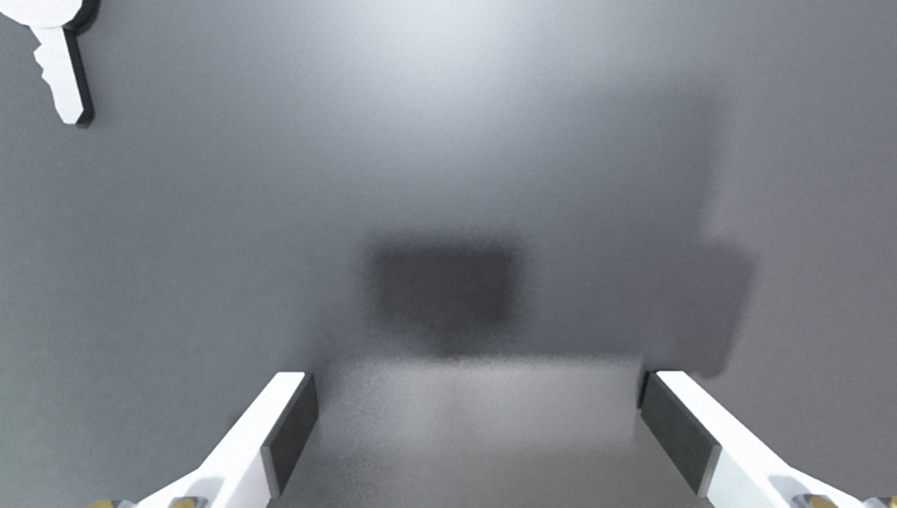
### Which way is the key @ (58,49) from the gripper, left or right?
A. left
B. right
A

